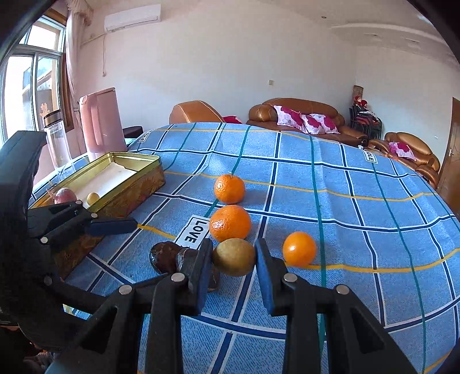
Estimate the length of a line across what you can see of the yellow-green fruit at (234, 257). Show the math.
True span: about 2.4 cm
Edges: (234, 238), (234, 276)
Span in pixels = 276 - 238 = 38 px
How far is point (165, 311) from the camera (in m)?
0.05
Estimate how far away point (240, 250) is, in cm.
10.4
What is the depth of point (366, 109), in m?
2.57
